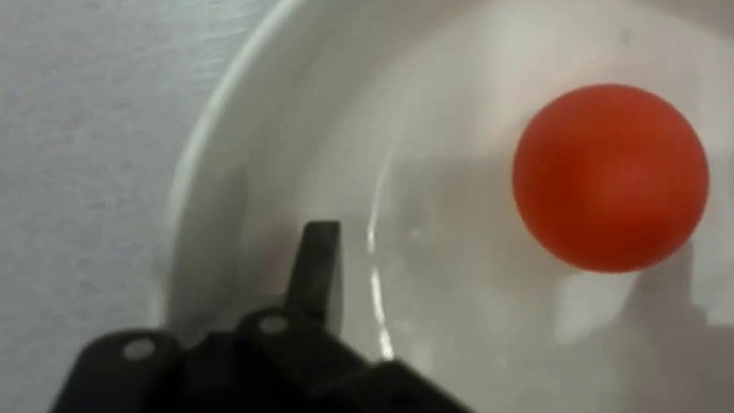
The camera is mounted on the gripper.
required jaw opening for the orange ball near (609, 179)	4.1cm
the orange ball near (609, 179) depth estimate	15.8cm
